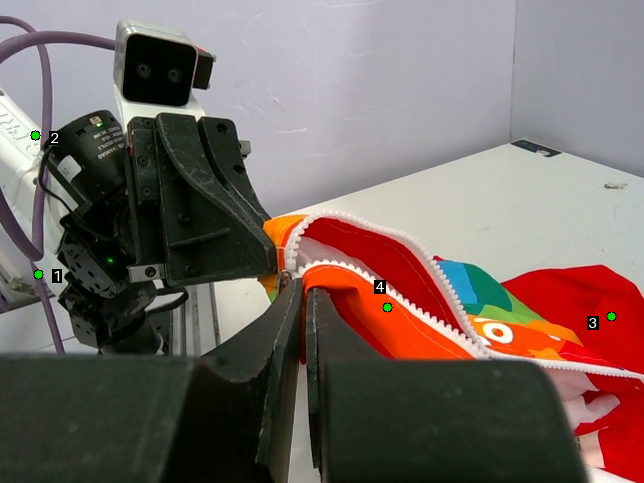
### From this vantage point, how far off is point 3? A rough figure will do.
~38 centimetres.

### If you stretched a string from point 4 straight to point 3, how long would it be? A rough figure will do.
~35 centimetres.

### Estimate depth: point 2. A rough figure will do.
~34 centimetres.

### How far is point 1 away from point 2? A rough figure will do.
~15 centimetres.

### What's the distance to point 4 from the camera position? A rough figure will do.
~14 centimetres.

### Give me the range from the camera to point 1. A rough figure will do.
~41 centimetres.

